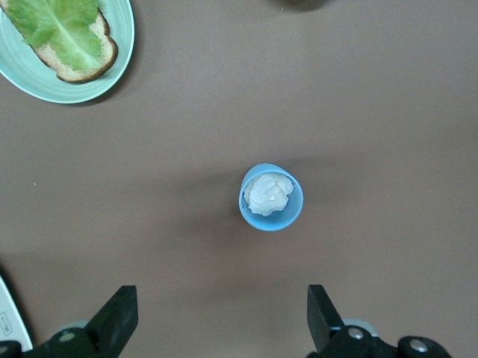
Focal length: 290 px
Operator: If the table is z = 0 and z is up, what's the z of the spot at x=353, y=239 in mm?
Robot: 0 millimeters
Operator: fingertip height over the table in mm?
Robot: 293 millimeters
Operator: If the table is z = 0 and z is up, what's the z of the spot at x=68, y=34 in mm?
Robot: 43 millimeters
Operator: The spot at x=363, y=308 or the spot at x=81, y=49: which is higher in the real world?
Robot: The spot at x=81, y=49
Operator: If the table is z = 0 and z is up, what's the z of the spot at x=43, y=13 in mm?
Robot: 32 millimeters
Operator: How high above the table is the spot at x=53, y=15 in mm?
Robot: 34 millimeters
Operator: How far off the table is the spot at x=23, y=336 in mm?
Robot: 20 millimeters
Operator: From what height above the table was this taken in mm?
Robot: 437 millimeters
